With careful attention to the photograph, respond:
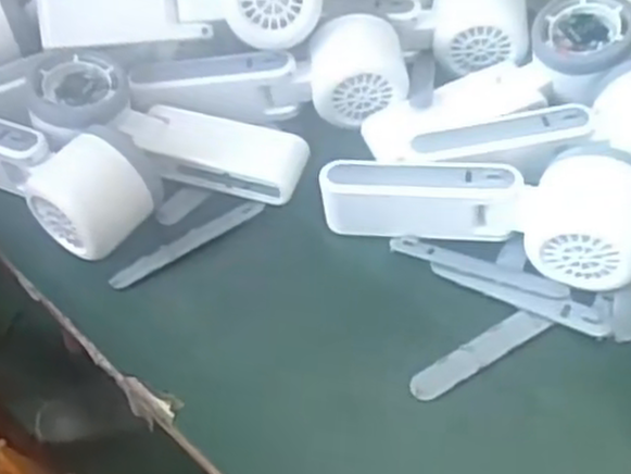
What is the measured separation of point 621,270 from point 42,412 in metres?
0.924

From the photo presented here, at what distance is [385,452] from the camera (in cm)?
39.0

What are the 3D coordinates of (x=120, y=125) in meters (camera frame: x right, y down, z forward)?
(-0.113, -0.064, 0.481)

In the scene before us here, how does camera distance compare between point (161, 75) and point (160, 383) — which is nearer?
point (160, 383)

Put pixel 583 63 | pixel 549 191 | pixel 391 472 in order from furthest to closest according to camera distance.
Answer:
pixel 583 63 > pixel 549 191 > pixel 391 472

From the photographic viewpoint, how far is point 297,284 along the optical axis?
44.7cm

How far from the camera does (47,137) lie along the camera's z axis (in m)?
0.468

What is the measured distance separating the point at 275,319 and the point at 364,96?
145 millimetres

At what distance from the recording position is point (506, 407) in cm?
40.0

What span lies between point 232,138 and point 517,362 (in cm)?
20.2

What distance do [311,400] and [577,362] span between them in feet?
0.426

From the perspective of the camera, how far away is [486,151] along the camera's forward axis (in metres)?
0.448

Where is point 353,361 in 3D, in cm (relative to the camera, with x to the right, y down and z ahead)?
(1.9, 6.2, 41.7)

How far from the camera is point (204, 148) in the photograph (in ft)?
1.572

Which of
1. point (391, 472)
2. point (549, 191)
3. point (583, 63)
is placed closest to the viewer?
point (391, 472)

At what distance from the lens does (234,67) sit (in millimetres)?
491

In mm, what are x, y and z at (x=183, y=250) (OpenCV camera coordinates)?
(-74, 8, 464)

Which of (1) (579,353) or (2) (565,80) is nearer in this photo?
(1) (579,353)

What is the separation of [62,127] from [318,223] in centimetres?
15.4

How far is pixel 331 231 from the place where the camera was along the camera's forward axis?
1.516 feet

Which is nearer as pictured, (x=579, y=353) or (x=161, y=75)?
(x=579, y=353)

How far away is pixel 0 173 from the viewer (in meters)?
0.476

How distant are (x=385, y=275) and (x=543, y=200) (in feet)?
0.295
